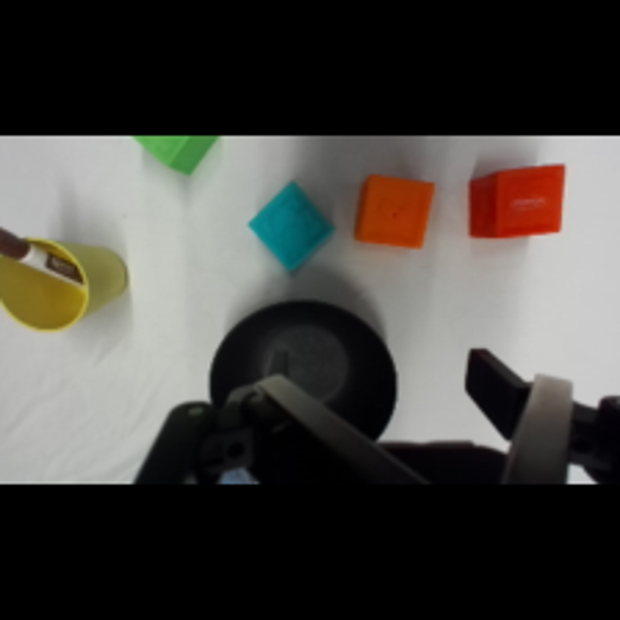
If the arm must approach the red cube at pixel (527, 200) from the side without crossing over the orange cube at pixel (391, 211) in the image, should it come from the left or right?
right
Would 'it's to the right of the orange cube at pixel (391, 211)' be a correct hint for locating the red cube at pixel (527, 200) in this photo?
yes
